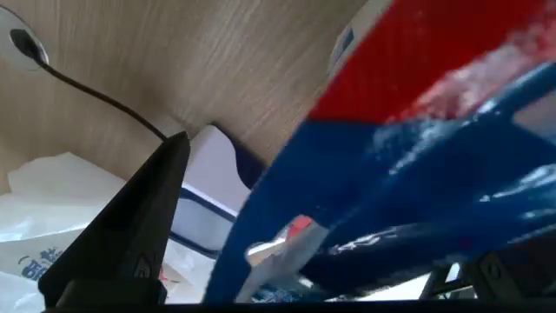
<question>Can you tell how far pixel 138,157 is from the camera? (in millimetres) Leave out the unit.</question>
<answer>255</answer>
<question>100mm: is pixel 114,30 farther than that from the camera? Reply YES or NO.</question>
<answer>YES.</answer>
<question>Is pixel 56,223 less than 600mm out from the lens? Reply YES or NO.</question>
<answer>YES.</answer>
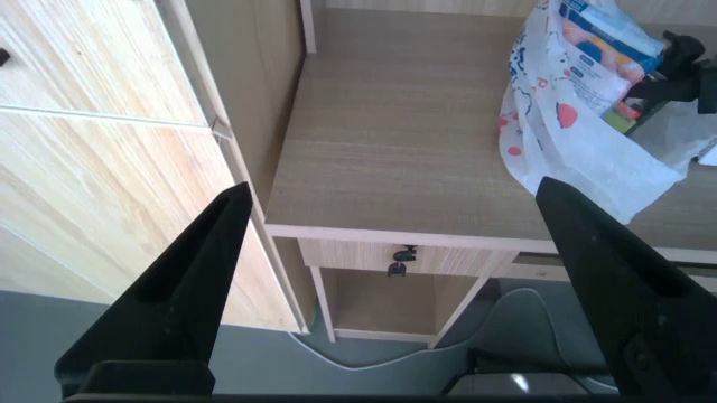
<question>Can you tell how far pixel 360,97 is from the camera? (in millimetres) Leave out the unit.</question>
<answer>519</answer>
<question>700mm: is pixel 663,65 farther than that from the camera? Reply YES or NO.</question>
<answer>NO.</answer>
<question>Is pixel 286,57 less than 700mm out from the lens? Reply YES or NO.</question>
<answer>YES.</answer>
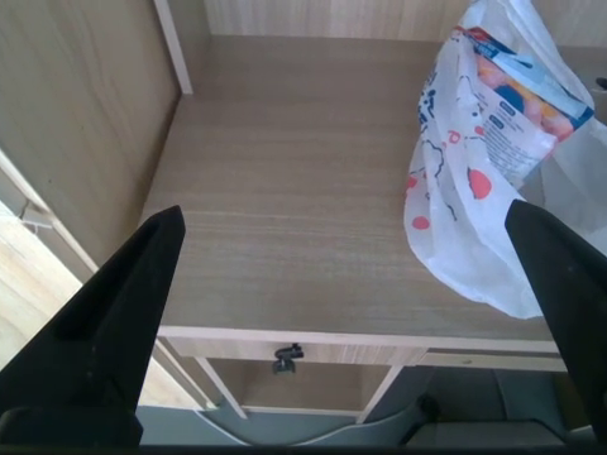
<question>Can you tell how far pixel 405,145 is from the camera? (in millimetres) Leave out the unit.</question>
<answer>495</answer>
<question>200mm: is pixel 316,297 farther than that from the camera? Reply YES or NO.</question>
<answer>YES.</answer>
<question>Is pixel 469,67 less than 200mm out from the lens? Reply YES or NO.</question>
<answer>NO.</answer>
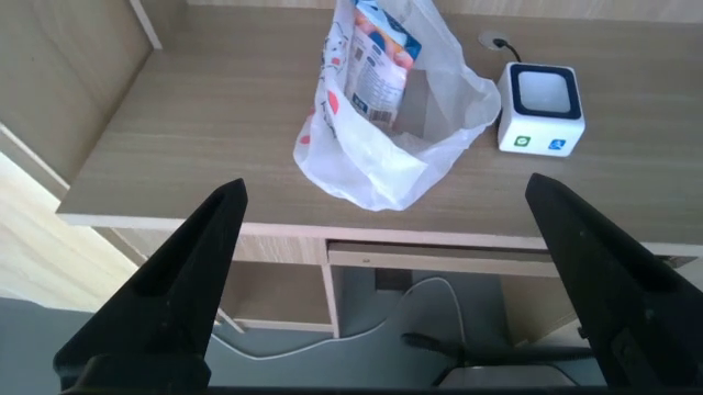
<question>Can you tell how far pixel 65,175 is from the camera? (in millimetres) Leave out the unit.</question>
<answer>457</answer>
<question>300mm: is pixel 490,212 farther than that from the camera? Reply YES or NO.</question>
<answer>YES.</answer>
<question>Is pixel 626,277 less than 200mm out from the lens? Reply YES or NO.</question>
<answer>YES.</answer>
